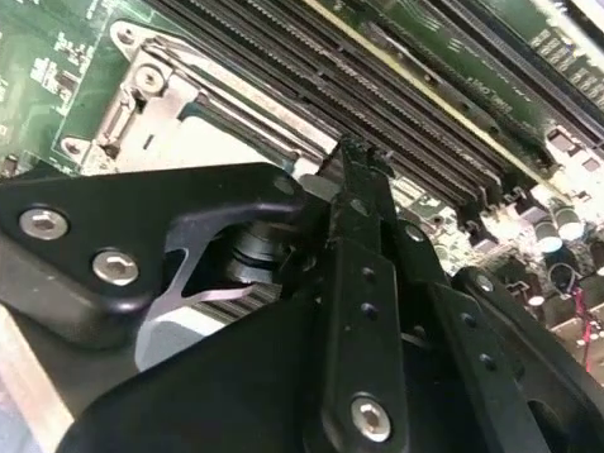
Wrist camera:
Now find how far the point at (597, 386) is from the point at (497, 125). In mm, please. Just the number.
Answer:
85
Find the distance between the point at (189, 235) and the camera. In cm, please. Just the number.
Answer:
9.1
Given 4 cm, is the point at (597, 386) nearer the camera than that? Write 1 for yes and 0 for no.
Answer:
0
